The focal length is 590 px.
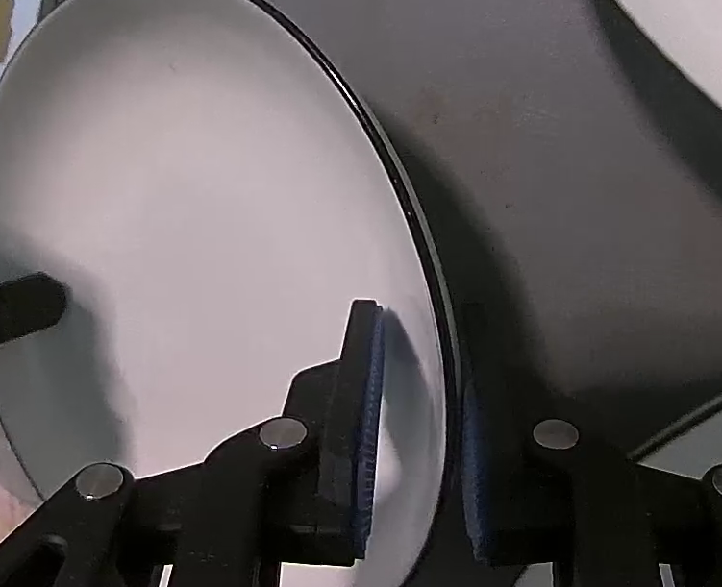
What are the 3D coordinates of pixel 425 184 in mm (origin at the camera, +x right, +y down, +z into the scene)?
(17, -29, 157)

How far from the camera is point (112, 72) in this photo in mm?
139

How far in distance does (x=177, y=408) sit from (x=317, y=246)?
7.7 centimetres

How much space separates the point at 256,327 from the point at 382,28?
0.089 meters

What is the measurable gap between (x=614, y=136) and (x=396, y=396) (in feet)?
0.265

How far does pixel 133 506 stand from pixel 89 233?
12.2 cm

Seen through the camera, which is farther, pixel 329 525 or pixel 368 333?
pixel 368 333

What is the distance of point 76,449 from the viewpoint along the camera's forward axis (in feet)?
0.586

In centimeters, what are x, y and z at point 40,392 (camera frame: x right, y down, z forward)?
(-10.7, 3.8, 17.9)

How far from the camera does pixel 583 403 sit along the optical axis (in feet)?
0.499

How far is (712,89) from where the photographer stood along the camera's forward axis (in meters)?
0.092

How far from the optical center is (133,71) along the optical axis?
0.451 feet

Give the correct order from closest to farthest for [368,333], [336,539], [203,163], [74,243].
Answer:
[336,539], [368,333], [203,163], [74,243]

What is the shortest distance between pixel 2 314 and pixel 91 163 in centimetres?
5.4

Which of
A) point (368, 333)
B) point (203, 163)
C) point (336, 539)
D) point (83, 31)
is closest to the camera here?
point (336, 539)

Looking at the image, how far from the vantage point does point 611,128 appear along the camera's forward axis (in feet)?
0.432

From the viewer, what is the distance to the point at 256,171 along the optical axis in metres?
0.143

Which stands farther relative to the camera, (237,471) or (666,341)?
(666,341)

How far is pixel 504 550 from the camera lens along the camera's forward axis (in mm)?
71

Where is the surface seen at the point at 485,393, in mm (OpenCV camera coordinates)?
(19, 16, 90)

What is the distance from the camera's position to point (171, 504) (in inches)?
2.94

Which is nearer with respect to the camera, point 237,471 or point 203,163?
point 237,471
